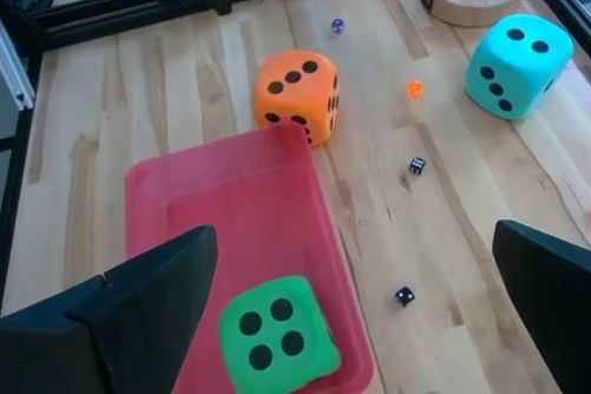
From the viewpoint of someone looking back toward the camera, is the teal die at <525, 50> on their left or right?
1) left
2) right
1
If you pull the teal die at <525, 50> toward the centre of the photo, on which side of it are you, left or right?
1) left
2) right
1
Once the picture is rotated 180 degrees, which would have the larger top-origin y pixel value, the orange die at <297, 89> or the green die at <278, 348>?
1) the green die
2) the orange die
2
